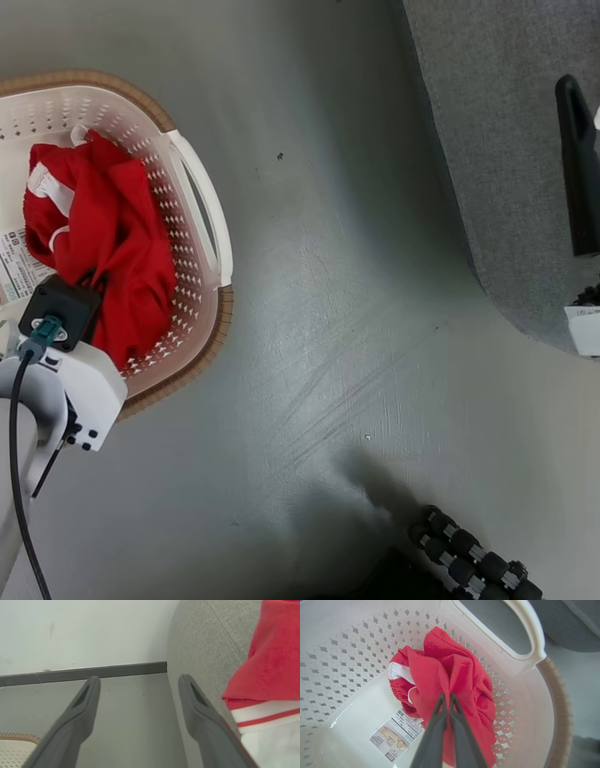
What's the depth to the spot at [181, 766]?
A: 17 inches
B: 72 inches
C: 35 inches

A: 17 inches

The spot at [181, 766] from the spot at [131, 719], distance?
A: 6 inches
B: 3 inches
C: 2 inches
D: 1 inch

A: 6 inches

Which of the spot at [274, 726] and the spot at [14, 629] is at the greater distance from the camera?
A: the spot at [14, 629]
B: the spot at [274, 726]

A: the spot at [14, 629]

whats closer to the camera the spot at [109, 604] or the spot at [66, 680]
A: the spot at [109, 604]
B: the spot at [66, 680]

A: the spot at [109, 604]

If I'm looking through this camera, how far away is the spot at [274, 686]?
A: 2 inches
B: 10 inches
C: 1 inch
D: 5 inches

D: 5 inches

